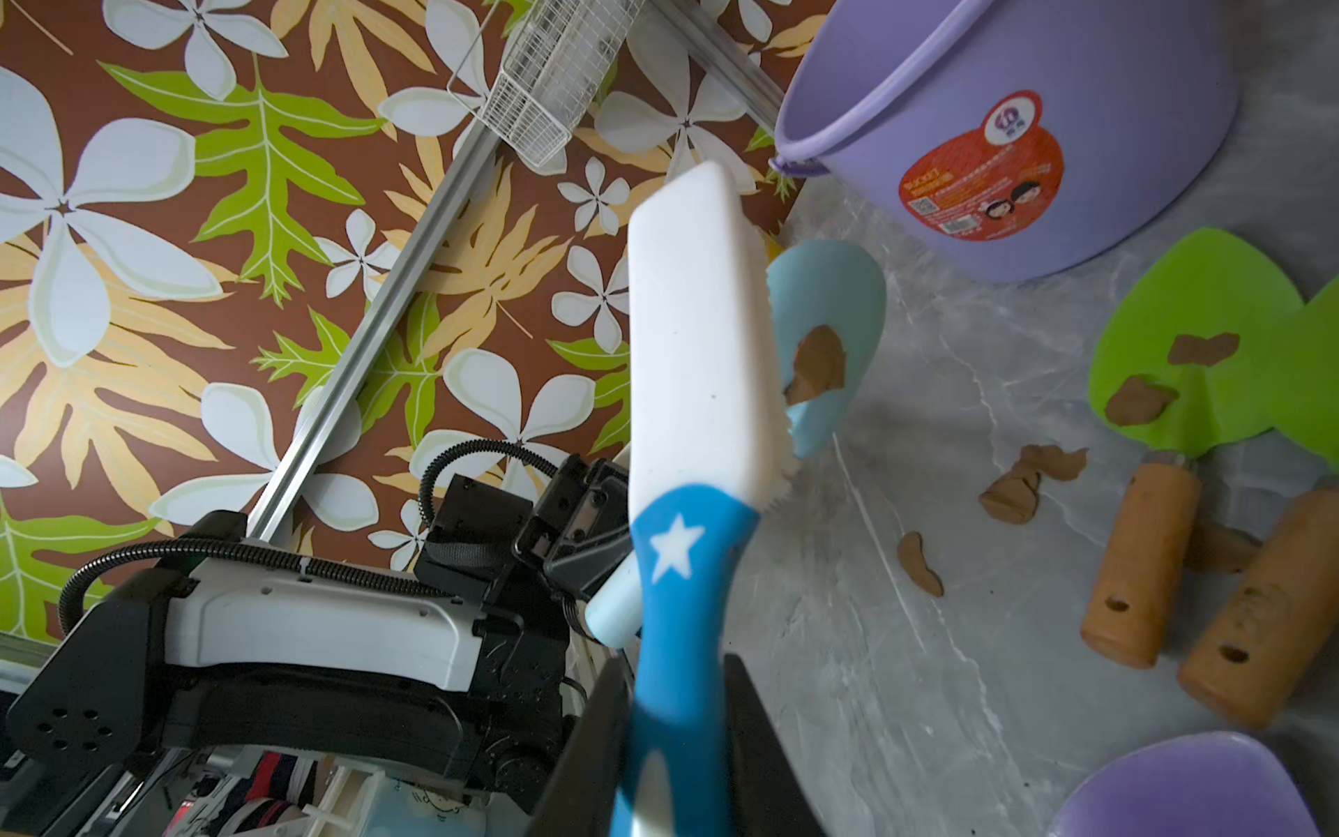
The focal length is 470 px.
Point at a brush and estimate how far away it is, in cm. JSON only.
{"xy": [713, 463], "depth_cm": 9.4}
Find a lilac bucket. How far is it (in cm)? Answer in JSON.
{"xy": [1020, 123], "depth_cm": 23.4}
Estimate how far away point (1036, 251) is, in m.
0.288
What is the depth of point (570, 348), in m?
0.678
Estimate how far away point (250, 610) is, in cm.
28.2
